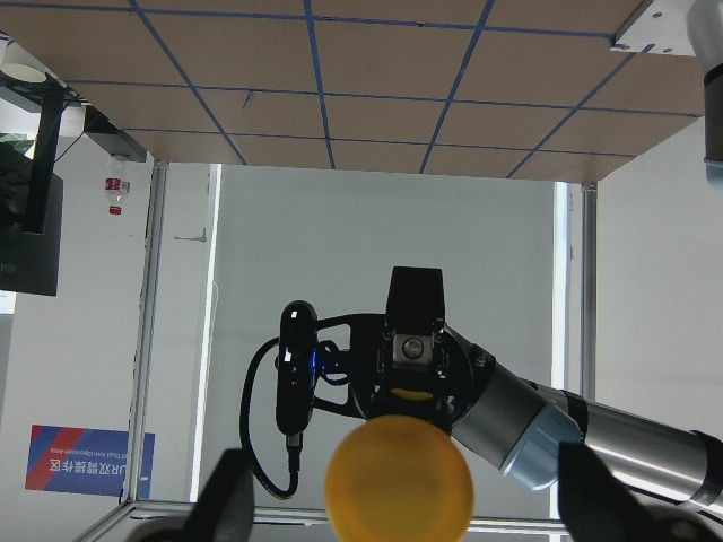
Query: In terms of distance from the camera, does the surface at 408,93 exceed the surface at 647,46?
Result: yes
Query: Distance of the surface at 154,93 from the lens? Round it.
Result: About 40 inches.
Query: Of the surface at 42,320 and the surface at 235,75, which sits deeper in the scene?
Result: The surface at 42,320, by depth.
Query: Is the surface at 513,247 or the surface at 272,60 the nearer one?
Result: Should be the surface at 272,60.
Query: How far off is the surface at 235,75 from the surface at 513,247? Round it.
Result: About 75 inches.
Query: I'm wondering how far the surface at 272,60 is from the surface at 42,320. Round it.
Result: Close to 95 inches.
